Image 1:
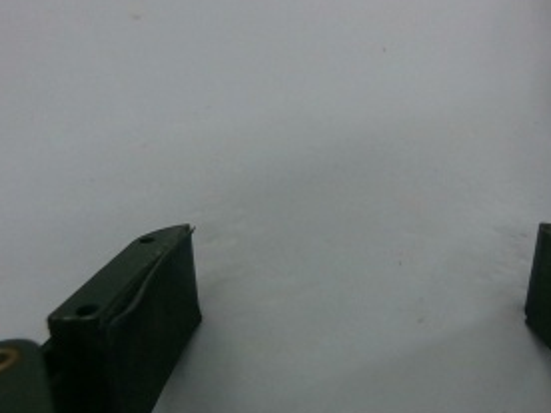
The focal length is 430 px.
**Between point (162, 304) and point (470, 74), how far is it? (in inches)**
4.6

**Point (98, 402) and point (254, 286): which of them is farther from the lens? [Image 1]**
point (254, 286)

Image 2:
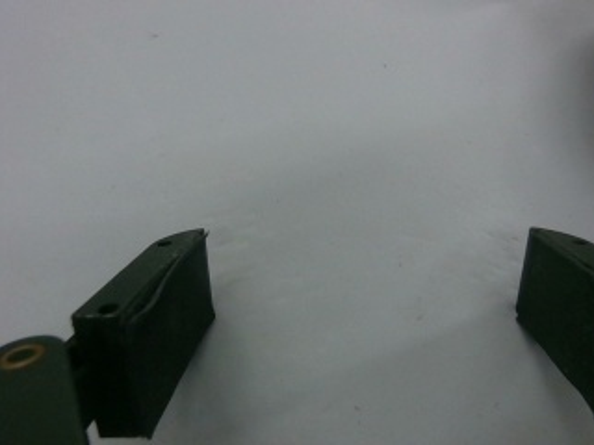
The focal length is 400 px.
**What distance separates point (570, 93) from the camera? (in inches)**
5.2

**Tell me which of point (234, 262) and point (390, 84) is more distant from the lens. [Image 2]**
point (390, 84)

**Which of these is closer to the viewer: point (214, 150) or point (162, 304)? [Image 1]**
point (162, 304)

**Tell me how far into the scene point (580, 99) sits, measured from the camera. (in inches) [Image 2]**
5.1

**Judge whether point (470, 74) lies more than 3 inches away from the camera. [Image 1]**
Yes.

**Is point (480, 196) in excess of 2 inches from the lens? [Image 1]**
Yes.

